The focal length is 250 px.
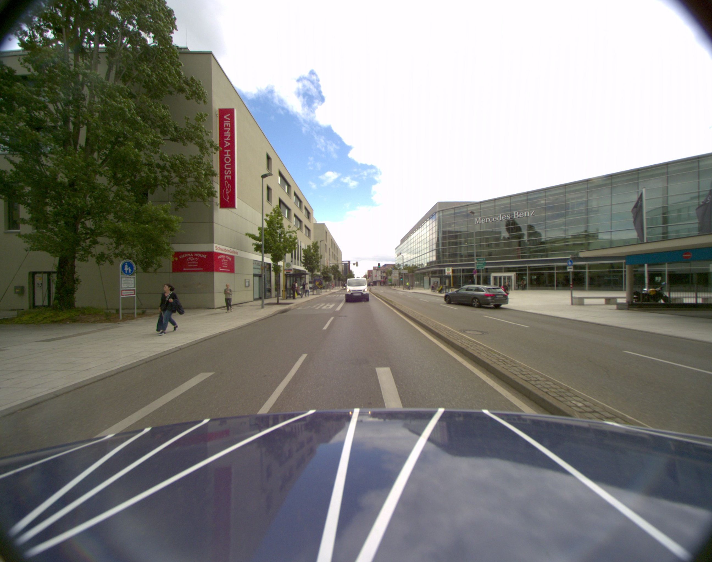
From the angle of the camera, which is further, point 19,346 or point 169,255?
point 169,255

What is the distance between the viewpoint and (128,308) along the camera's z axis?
14.6 m

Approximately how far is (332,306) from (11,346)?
13215 millimetres

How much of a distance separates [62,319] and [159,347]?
758cm

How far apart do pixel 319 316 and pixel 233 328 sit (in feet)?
13.7

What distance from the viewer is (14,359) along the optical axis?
595cm

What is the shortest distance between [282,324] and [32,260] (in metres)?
16.4

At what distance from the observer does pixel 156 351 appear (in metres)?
6.44

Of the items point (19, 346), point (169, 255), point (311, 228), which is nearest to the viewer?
point (19, 346)

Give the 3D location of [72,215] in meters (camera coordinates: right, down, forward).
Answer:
(-10.56, -2.51, 9.25)

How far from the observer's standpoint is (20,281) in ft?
47.6

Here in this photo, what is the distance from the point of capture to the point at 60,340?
783 cm

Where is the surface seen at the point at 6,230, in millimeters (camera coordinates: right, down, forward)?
(-20368, -3080, 14498)

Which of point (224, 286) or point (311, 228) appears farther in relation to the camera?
point (311, 228)

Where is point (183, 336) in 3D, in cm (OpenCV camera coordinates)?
(-582, 174, 837)

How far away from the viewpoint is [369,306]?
16.9 meters

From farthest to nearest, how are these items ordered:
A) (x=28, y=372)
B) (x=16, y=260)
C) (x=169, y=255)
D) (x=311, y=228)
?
1. (x=311, y=228)
2. (x=16, y=260)
3. (x=169, y=255)
4. (x=28, y=372)

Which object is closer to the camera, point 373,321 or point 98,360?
point 98,360

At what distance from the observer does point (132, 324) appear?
33.9 feet

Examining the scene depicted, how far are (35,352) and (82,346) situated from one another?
88 cm

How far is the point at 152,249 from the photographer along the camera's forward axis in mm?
12238

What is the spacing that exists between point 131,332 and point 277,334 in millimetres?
5454

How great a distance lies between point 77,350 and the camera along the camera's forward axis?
6.67 m
